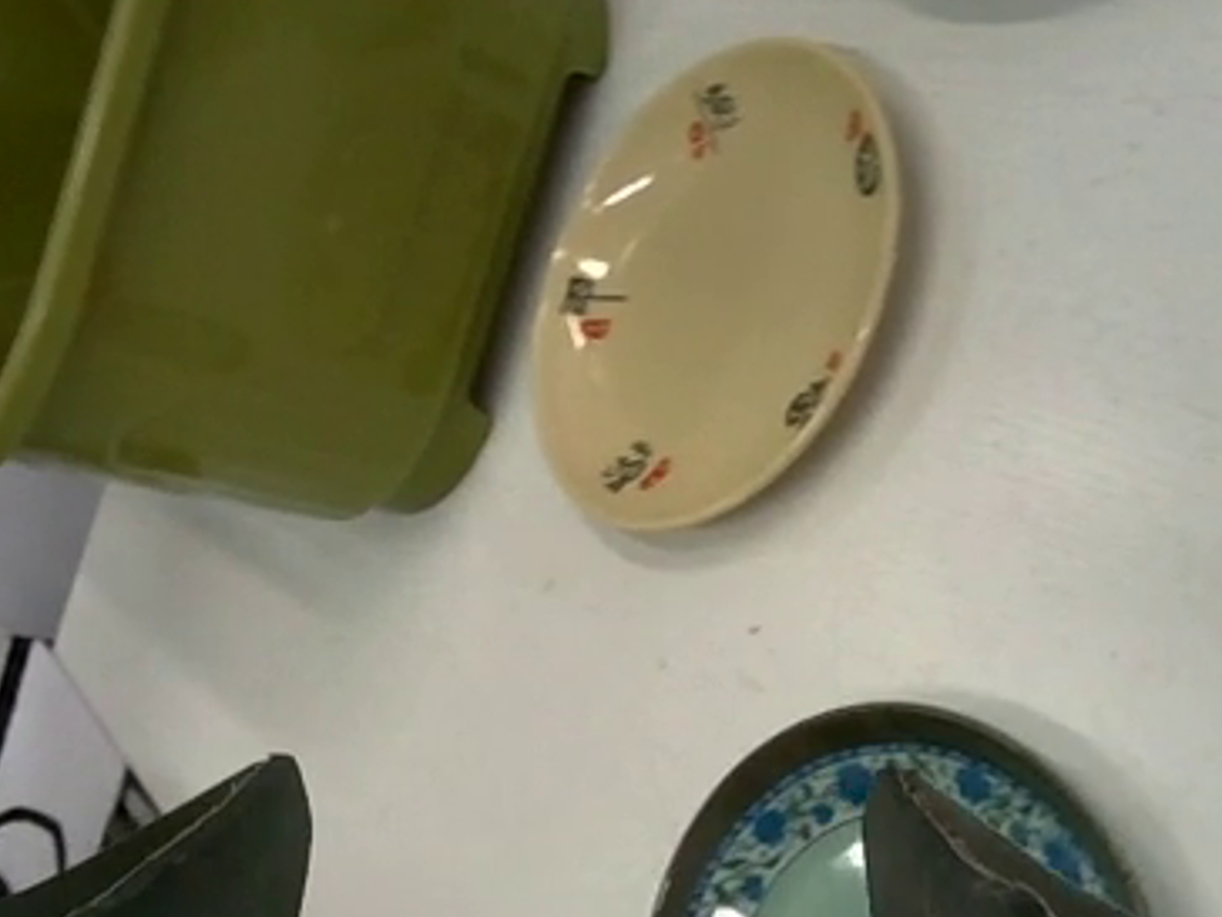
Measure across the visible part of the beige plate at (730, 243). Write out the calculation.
True span ~ 15.0 cm
Edge pixels: (601, 518), (833, 52)
Apparent span = sqrt((833 - 601)**2 + (518 - 52)**2) = 521 px
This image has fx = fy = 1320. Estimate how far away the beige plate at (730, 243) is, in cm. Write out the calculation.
Distance from the camera = focal length * true span / apparent span = 1320 * 15.0 / 521 = 38.0 cm
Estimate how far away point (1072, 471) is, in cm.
30.9
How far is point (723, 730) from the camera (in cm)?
37.8
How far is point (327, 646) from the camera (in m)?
0.561
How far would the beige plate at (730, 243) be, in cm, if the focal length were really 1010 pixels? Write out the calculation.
Distance from the camera = focal length * true span / apparent span = 1010 * 15.0 / 521 = 29.1 cm
